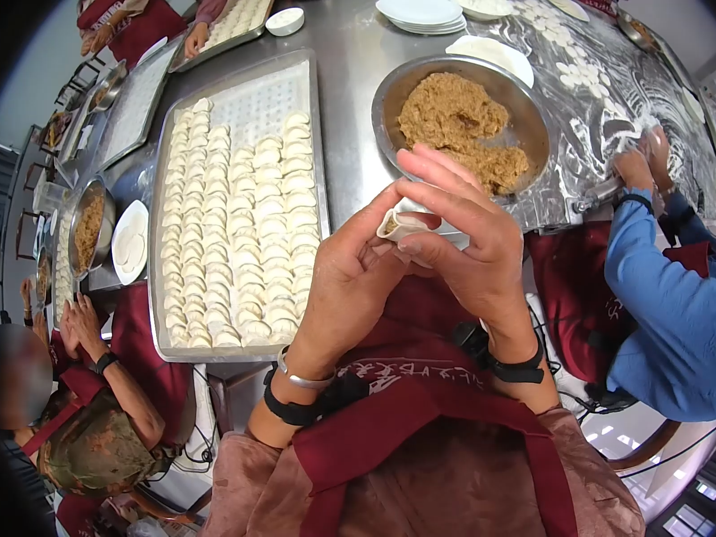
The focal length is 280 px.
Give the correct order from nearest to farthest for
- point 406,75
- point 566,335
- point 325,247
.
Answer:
1. point 325,247
2. point 406,75
3. point 566,335

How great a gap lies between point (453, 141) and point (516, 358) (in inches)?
11.10

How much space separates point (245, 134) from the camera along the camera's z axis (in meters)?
0.477

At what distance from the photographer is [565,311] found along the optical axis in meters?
0.436

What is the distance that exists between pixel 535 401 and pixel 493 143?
415mm

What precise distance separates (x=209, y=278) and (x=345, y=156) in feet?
1.053

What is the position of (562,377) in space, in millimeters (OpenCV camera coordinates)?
(476, 259, 477)

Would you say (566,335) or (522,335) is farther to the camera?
(566,335)

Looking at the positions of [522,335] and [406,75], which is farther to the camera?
[406,75]

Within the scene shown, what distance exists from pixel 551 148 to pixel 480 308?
1.071ft

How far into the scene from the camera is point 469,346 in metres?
0.282

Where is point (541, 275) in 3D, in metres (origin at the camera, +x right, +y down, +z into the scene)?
(0.396, 0.015, 0.499)

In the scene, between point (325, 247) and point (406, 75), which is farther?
point (406, 75)

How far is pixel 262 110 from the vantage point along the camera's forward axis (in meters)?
0.477

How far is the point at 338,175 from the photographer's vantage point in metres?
0.443

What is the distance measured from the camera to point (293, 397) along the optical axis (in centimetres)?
22.5

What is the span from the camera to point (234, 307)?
1.440 feet

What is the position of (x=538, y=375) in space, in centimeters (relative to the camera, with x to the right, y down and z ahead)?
(18.2, 11.1, 22.0)

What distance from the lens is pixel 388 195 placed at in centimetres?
20.5

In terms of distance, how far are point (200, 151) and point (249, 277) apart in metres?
0.309

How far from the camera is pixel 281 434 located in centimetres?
23.5

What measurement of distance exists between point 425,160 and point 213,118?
1.812 ft

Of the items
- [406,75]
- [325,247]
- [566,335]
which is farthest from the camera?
[566,335]
